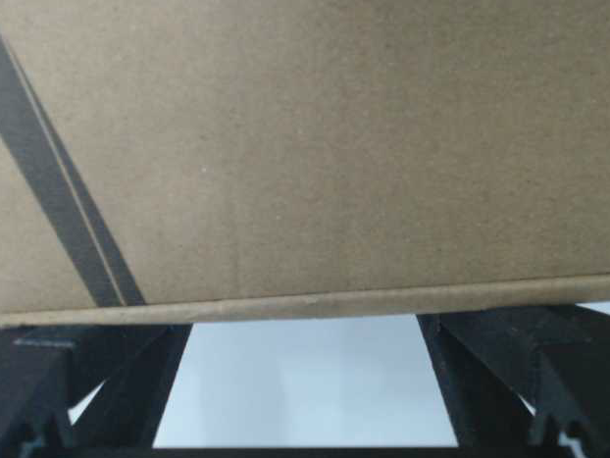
From the camera, how far is the surface at 224,429, in centimeters? Tell me briefly.
Estimated at 27.4 cm.
Please compute the straight-line distance between the surface at 244,425 and the surface at 204,428. (in centimeters) Answer in a sentence.
I'd say 1.8 cm.
camera to the surface at 204,428 distance pls
(in centimeters) Tell me briefly.
Around 27.5 cm.
